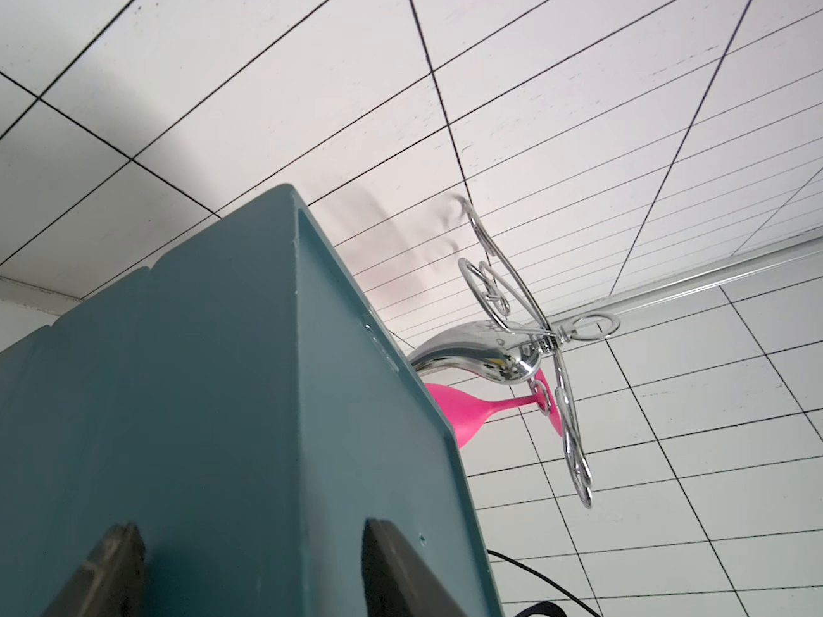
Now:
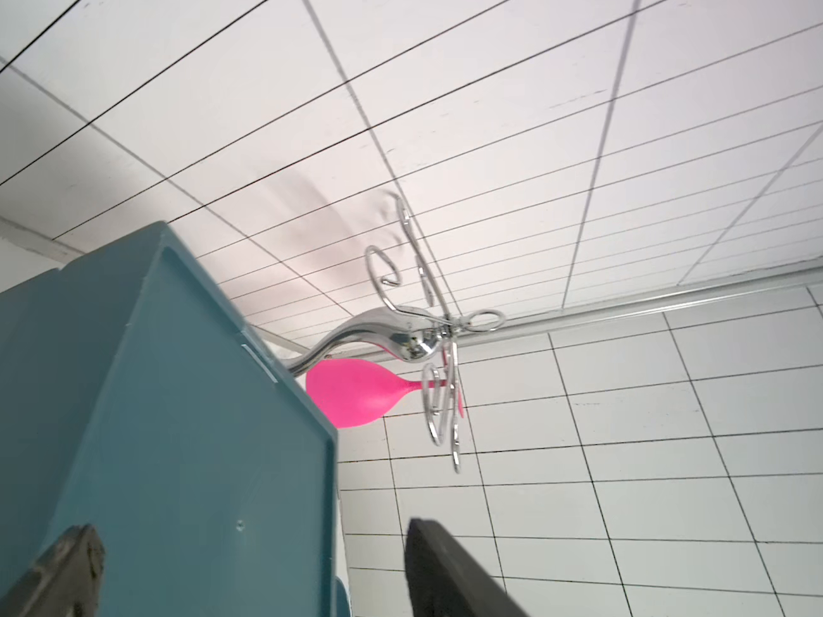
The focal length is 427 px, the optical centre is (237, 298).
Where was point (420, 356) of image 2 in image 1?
[519, 376]
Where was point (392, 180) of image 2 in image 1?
[461, 181]
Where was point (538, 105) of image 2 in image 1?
[639, 75]
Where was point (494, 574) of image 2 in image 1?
[580, 594]
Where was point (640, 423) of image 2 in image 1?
[720, 406]
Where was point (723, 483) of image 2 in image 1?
[822, 463]
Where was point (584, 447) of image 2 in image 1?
[660, 442]
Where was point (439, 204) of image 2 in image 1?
[507, 201]
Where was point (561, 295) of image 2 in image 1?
[612, 282]
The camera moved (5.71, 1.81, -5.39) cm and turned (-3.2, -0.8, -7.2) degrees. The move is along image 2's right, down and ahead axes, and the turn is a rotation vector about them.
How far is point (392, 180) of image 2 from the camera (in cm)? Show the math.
In image 1: (461, 181)
Lens distortion: small
Corrected for the turn = (461, 181) rotated by (3.2, 0.8, 7.2) degrees = (487, 184)
Parallax in x = 487 - 392 = 95 px
Pixels from centre = 487 - 237 = 250 px
Depth = (focal length × move right - pixels from centre × move ahead) / parallax = (427 × 5.71 - 250 × (-5.39)) / 95 = (2438.17 - (-1347.5)) / 95 = 3785.67 / 95 = 39.8 cm
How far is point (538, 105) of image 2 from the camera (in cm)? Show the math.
In image 1: (639, 75)
Lens distortion: small, but non-square pixels can throw off triangulation
Depth ≈ 32.4 cm
